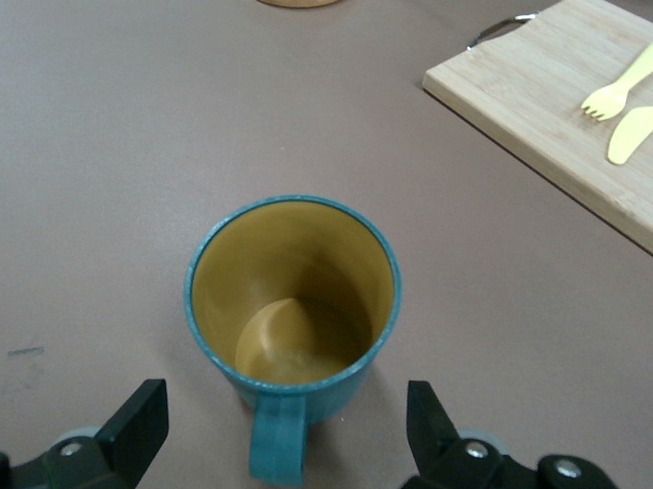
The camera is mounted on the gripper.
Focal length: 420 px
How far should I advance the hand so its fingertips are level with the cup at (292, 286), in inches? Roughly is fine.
3 in
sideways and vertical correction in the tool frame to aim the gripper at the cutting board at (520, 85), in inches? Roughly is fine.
7 in right, 7 in up
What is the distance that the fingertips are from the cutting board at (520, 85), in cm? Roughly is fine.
33 cm
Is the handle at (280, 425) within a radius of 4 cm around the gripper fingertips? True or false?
true
